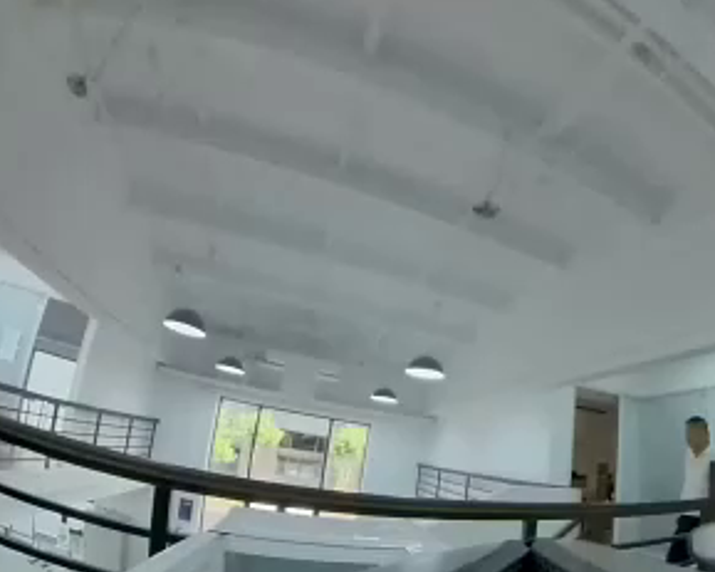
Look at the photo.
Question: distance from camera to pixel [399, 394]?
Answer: 6.71 m

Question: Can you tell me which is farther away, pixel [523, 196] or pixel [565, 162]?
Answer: pixel [523, 196]

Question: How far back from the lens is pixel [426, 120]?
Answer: 2.95 m

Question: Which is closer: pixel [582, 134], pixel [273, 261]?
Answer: pixel [582, 134]

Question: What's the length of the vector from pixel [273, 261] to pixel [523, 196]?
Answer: 3.28 m

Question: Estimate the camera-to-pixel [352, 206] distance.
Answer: 4.20 m

